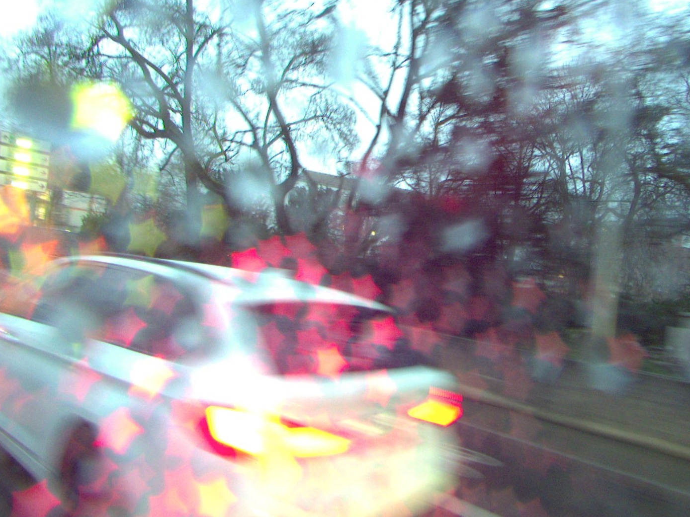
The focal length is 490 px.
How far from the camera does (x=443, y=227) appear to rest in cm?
873

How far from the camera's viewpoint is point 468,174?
870 cm

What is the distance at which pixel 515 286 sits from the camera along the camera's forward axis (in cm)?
840

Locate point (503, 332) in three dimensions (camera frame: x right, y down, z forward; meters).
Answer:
(2.72, 1.21, 8.18)

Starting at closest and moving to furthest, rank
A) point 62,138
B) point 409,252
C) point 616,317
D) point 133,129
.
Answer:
1. point 409,252
2. point 616,317
3. point 133,129
4. point 62,138

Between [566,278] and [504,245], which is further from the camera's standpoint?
[504,245]

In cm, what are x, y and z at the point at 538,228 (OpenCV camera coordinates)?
(309, -47, 762)

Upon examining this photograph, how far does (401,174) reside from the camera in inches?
381

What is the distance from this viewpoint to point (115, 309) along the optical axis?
9.12 ft

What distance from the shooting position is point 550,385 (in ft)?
19.1

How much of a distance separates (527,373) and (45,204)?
75.4 ft

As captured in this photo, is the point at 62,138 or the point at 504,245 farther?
the point at 62,138

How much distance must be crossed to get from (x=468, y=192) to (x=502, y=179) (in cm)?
85

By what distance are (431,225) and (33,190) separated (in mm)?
20475

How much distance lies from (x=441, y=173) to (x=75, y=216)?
19.4 m

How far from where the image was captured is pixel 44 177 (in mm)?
22593

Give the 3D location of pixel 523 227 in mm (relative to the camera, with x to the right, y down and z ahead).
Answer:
(3296, -558, 8845)

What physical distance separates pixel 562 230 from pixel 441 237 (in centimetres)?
197

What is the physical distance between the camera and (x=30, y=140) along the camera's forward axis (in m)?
22.2

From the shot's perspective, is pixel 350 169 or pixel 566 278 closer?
pixel 566 278

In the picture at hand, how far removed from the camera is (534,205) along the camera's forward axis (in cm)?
808

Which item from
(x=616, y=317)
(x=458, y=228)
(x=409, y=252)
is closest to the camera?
(x=458, y=228)

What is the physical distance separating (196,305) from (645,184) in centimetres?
768
